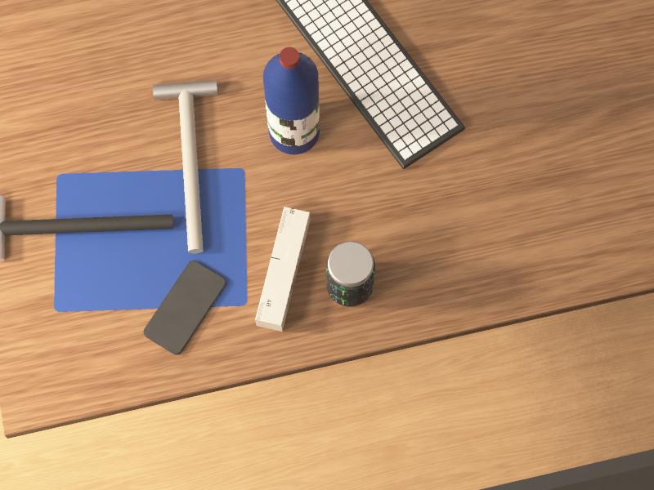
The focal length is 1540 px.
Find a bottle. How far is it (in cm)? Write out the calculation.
Location: (292, 101)
Endpoints: (265, 101), (318, 99)
Apparent span = sqrt((318 - 265)**2 + (101 - 99)**2) = 53 px
True span ~ 8.4 cm
Distance from the camera = focal length * true span / apparent span = 1540 * 8.4 / 53 = 244.1 cm
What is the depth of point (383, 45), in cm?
269.1
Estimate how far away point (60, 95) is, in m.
2.680
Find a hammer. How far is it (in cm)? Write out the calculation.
Location: (189, 149)
Endpoints: (184, 82), (198, 253)
Apparent span = sqrt((198 - 184)**2 + (253 - 82)**2) = 172 px
True span ~ 30.7 cm
Distance from the camera = focal length * true span / apparent span = 1540 * 30.7 / 172 = 274.9 cm
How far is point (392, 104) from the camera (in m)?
2.656
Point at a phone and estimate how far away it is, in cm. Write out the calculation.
Location: (185, 307)
Endpoints: (159, 345), (210, 269)
Apparent span = sqrt((210 - 159)**2 + (345 - 269)**2) = 92 px
True span ~ 15.2 cm
Distance from the camera = focal length * true span / apparent span = 1540 * 15.2 / 92 = 254.4 cm
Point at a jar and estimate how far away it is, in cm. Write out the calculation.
Location: (350, 273)
Endpoints: (326, 273), (374, 273)
Apparent span = 374 - 326 = 48 px
True span ~ 7.6 cm
Distance from the camera = focal length * true span / apparent span = 1540 * 7.6 / 48 = 243.8 cm
